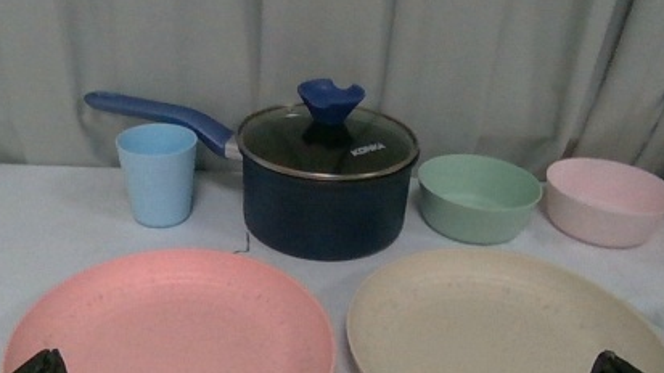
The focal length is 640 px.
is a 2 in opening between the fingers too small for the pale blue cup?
yes
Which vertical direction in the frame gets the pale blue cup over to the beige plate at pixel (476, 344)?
down
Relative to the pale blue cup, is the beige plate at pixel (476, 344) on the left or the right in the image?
right
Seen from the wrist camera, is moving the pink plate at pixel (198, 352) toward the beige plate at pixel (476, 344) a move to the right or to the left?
right
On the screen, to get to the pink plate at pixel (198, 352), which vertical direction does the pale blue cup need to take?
down
